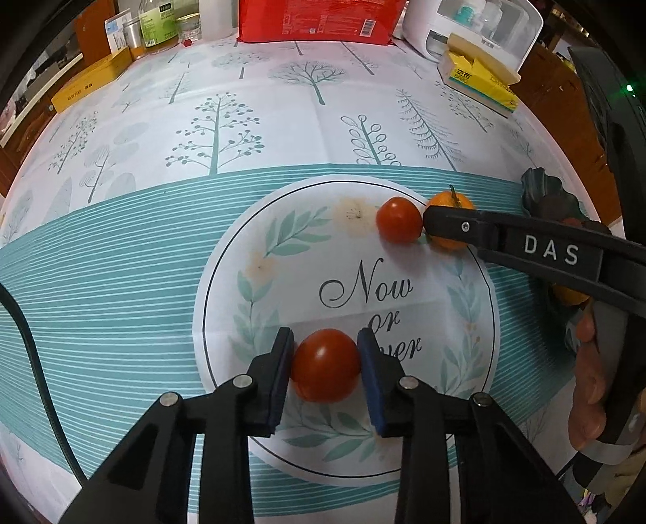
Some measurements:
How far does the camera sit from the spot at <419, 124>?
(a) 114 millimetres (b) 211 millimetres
(b) 211 millimetres
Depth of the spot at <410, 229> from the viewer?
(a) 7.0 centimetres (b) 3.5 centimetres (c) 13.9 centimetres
(c) 13.9 centimetres
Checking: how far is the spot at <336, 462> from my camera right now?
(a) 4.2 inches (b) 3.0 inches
(a) 4.2 inches
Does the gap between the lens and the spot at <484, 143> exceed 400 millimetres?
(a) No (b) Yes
(a) No
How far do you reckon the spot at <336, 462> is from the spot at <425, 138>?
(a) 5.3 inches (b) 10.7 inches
(b) 10.7 inches
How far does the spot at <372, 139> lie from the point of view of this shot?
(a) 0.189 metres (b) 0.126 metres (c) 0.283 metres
(a) 0.189 metres
